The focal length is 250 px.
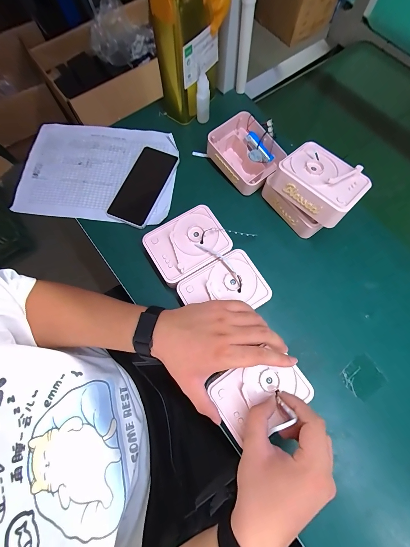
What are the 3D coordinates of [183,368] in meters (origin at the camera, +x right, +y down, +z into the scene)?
(-0.028, 0.122, 0.320)

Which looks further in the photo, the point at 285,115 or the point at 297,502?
the point at 285,115

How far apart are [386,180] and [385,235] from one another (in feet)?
1.047

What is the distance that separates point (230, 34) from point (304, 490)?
0.675 m

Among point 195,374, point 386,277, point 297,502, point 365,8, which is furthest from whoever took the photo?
point 365,8

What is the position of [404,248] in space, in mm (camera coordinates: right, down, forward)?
(392, -50, 488)

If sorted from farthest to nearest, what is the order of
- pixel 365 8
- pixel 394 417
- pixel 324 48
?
pixel 324 48, pixel 365 8, pixel 394 417

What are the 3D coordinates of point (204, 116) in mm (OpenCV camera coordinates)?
(0, -327, 515)

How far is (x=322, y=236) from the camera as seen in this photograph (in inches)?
17.90

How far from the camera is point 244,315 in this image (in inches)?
13.26

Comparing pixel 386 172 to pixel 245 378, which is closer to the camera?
pixel 245 378

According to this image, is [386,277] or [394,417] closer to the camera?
[394,417]

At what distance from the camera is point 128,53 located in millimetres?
1085

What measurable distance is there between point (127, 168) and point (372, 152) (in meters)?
0.675

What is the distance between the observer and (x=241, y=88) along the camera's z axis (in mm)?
535

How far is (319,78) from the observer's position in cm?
67.6

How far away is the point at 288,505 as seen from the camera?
0.241 metres

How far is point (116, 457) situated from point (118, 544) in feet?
0.515

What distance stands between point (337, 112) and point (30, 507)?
101.1 cm

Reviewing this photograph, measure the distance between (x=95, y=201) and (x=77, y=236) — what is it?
681 mm

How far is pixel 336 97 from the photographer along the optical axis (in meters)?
0.702

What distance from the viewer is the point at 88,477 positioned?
0.316 meters

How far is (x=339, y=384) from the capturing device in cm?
38.2
